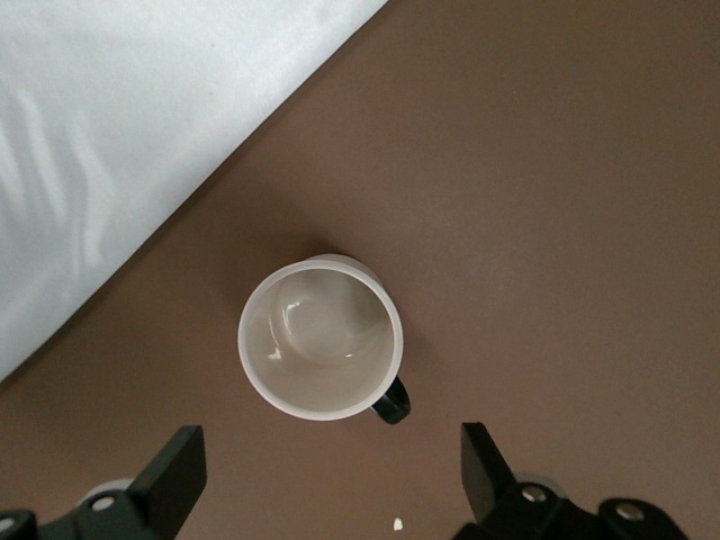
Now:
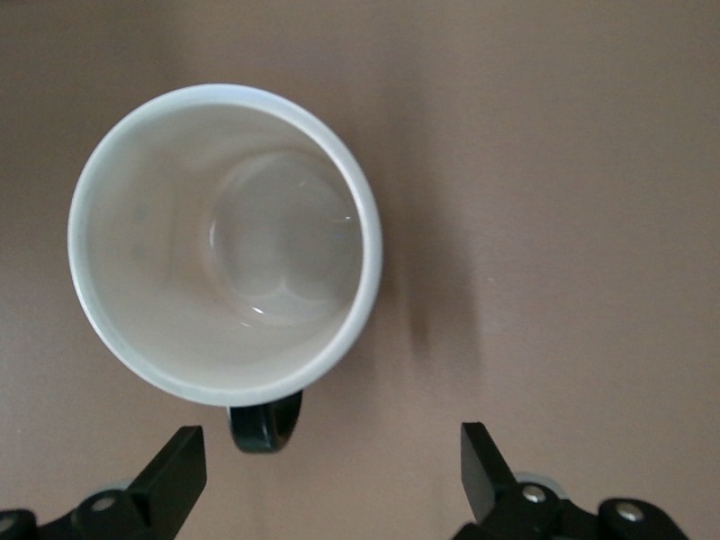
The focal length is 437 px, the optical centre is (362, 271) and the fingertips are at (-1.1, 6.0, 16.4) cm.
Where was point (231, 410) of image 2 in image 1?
[372, 406]
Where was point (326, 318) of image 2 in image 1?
[383, 334]
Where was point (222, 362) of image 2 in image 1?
[354, 389]
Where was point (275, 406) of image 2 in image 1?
[390, 393]
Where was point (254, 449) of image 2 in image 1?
[397, 417]
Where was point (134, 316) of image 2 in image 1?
[300, 397]
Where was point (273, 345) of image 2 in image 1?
[370, 366]
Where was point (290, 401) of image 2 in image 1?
[395, 386]
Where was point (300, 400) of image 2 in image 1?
[401, 383]
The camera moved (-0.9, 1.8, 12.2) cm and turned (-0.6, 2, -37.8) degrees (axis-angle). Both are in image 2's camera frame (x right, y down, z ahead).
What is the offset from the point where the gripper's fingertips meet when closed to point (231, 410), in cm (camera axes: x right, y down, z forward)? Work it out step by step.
Same point in image 1: (372, 406)
Lens distortion: small
With the camera's turn undone = (372, 406) rotated by (0.6, -2, 37.8) degrees = (274, 375)
Parallax in x = 274 − 231 = 43 px
Pixels from centre = 274 − 362 = -88 px
Depth = (focal length × move right − pixels from centre × move ahead) ÷ parallax = (437 × (-0.9) − (-88) × 12.2) ÷ 43 = (-393.3 − (-1073.6)) ÷ 43 = 680.3 ÷ 43 = 15.8 cm
Right of the camera = (x − centre x) × depth ÷ focal length = (231 − 362) × 15.8 ÷ 437 = -4.7 cm
Down from the camera = (y − centre y) × depth ÷ focal length = (410 − 271) × 15.8 ÷ 437 = 5.0 cm
Offset = (right, down, depth) − fingertips = (-4.7, 5.0, 15.8) − (-1.1, 6.0, 16.4) = (-3.6, -1.0, -0.6) cm
Would the fingertips close on that exact spot? maybe
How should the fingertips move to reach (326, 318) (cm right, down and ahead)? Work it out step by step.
Same point in image 1: (383, 334)
Lens distortion: small
With the camera's turn undone = (383, 334) rotated by (0.6, -2, 37.8) degrees = (327, 324)
Parallax in y = 324 − 318 = 6 px, too small to triangulate
Depth ≈ 21.2 cm
Right of the camera = (x − centre x) × depth ÷ focal length = (326 − 362) × 21.2 ÷ 437 = -1.7 cm
Down from the camera = (y − centre y) × depth ÷ focal length = (318 − 271) × 21.2 ÷ 437 = 2.3 cm
Offset = (right, down, depth) − fingertips = (-1.7, 2.3, 21.2) − (-1.1, 6.0, 16.4) = (-0.6, -3.7, 4.8) cm
Would the fingertips close on that exact spot? no
